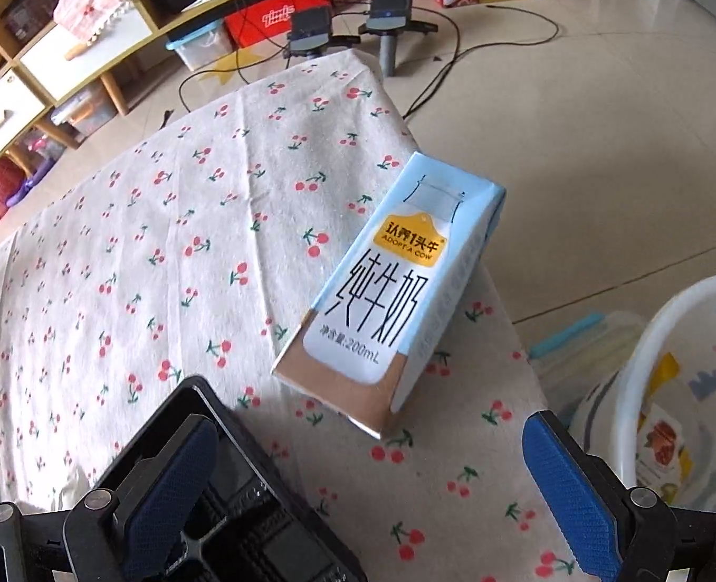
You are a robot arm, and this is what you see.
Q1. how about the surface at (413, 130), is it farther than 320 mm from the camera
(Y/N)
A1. Y

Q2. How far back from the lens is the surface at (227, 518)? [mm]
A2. 138

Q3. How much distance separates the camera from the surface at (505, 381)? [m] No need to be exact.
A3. 0.14

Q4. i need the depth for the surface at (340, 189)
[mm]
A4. 201

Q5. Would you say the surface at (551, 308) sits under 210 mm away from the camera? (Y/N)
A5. N

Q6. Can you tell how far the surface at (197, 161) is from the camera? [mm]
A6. 238

